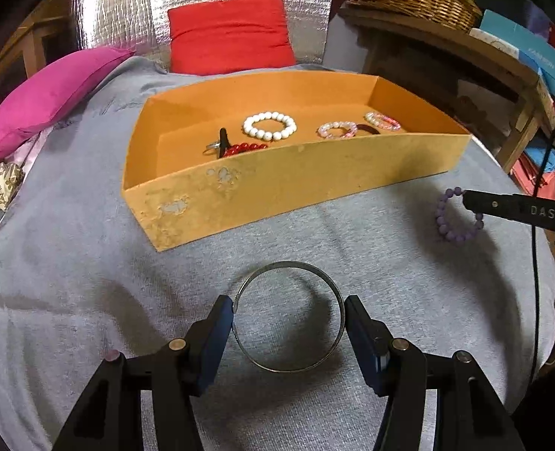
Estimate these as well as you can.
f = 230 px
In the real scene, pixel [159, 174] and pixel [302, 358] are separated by 0.212 m, point to point.
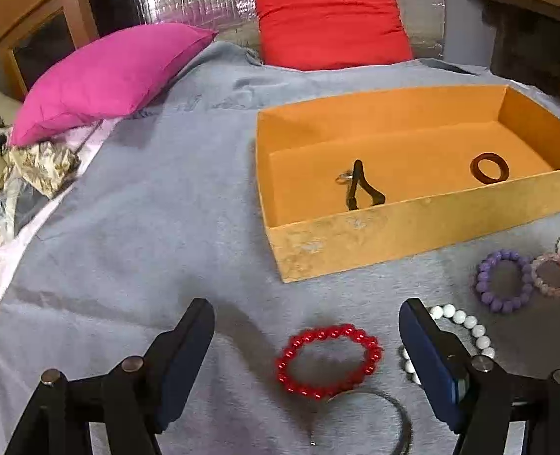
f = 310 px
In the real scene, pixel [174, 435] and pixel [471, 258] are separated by 0.267 m, point to point.
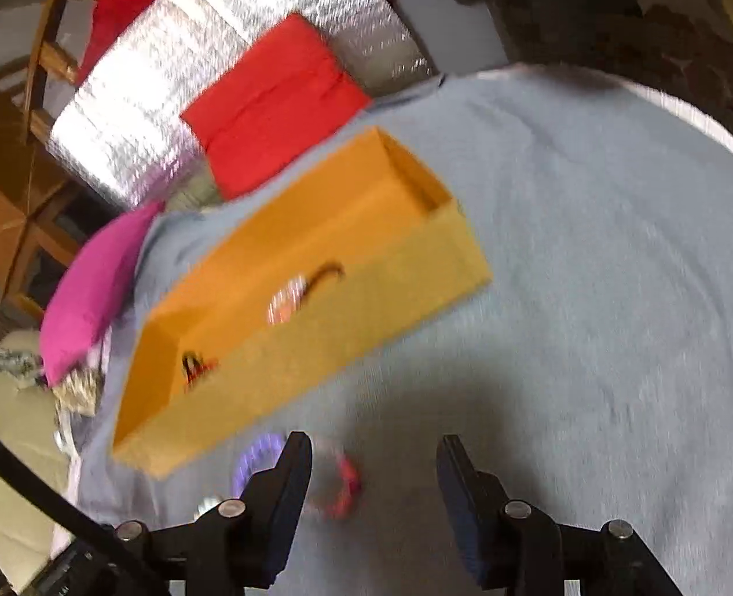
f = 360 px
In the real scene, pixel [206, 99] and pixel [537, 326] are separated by 0.933 m, point to point.
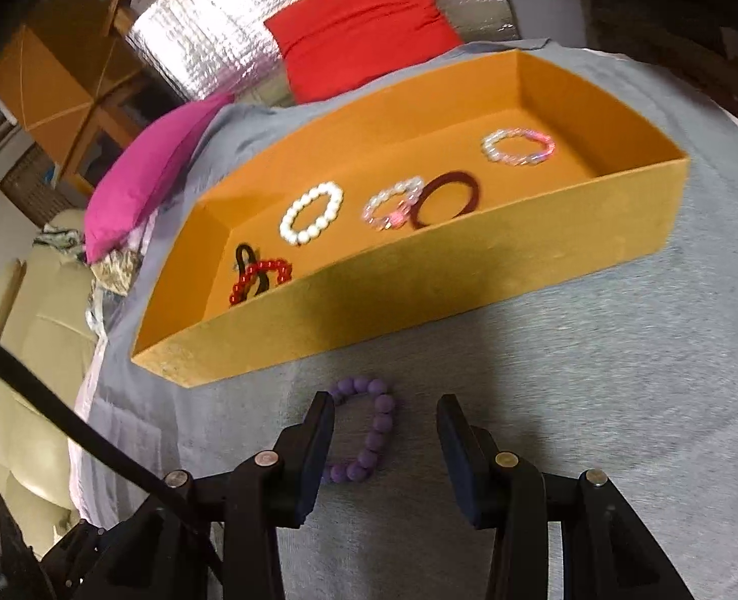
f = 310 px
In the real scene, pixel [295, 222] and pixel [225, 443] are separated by 0.190 m, point to point.
